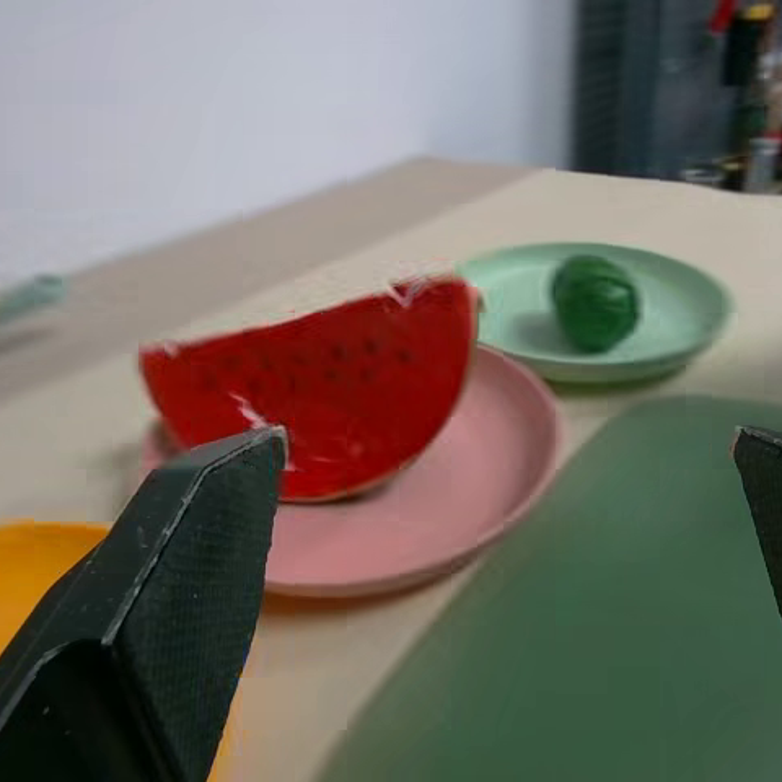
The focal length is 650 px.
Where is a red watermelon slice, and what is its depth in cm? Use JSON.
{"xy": [362, 378], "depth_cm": 28.3}
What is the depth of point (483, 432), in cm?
32.8
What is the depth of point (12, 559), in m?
0.256
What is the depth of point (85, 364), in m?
0.427
